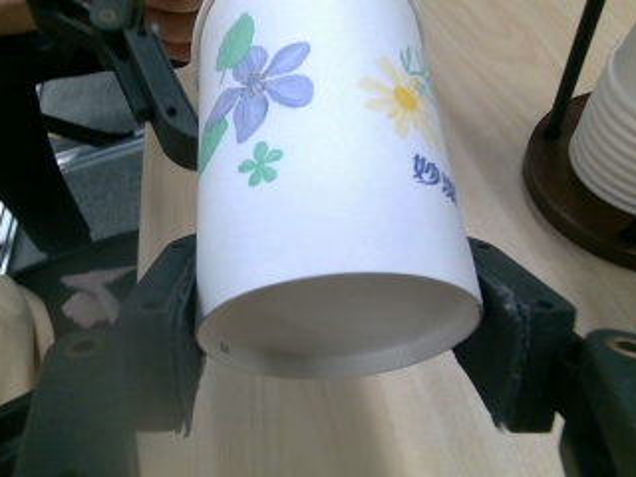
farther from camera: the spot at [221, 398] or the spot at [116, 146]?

the spot at [116, 146]

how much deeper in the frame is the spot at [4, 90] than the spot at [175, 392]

24.6 centimeters

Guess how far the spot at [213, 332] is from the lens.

7.3 centimeters

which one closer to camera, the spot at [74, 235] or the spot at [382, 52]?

the spot at [382, 52]

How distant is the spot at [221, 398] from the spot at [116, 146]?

137.8 centimeters

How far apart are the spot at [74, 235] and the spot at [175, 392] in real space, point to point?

47.9 centimeters

